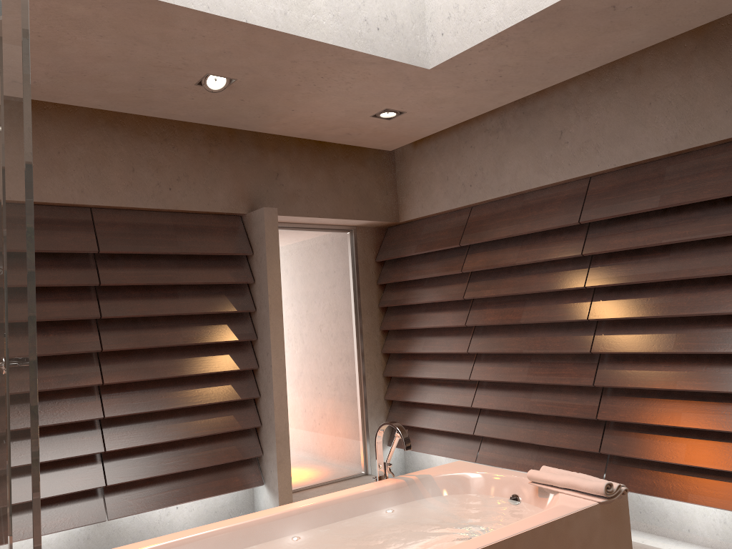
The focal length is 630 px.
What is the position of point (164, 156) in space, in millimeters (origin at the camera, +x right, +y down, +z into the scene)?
(-1279, -752, 4029)

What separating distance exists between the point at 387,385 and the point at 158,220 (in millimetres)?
2298

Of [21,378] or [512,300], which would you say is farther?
[512,300]

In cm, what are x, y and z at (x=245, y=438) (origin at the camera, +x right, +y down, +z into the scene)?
(-79, 108, 415)

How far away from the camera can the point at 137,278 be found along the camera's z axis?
3792 millimetres

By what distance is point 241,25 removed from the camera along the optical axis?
270 centimetres

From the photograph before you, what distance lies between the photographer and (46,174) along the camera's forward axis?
3606 mm

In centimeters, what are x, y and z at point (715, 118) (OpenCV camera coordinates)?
(175, -78, 317)

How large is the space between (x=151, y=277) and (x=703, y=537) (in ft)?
11.1

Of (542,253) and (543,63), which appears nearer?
(543,63)

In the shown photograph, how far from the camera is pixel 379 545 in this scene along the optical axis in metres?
2.26

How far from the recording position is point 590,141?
12.3 ft

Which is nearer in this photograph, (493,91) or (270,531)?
(270,531)

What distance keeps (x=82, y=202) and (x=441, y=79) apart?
85.8 inches

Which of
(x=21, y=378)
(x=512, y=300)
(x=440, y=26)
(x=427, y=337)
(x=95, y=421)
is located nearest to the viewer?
(x=21, y=378)

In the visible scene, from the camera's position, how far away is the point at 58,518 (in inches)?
135

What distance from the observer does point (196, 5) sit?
255cm

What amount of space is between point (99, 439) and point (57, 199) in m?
1.38

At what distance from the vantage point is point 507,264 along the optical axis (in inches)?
163

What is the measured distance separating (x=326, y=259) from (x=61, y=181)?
2037 millimetres

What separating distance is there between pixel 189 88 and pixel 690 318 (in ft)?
9.48

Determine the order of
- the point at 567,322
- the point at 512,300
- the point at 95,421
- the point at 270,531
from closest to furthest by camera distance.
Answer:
the point at 270,531, the point at 95,421, the point at 567,322, the point at 512,300

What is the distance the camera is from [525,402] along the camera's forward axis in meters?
4.07
